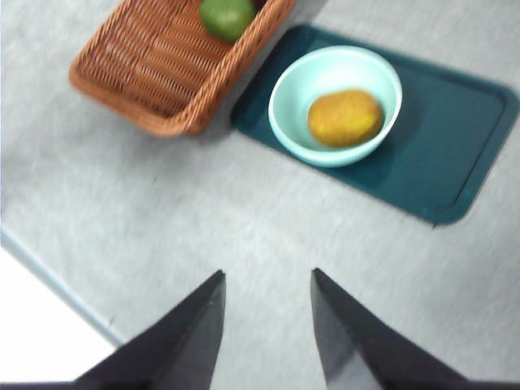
Q: If the green fruit at (226, 16) slid a bit rightward in the camera's view, would the room between it and the gripper become smaller or larger?
A: smaller
Q: Suppose the photo is turned upside down. Does the green fruit at (226, 16) end up nearer the top than the brown-orange fruit at (345, 118)?
A: no
Q: If columns are counted from the image's left edge, is the green fruit at (226, 16)'s column number minus the brown-orange fruit at (345, 118)'s negative or positive?
A: negative
Q: To set a cup down as far from the brown-orange fruit at (345, 118) as possible, which side of the image should it go on, right or left?
A: left
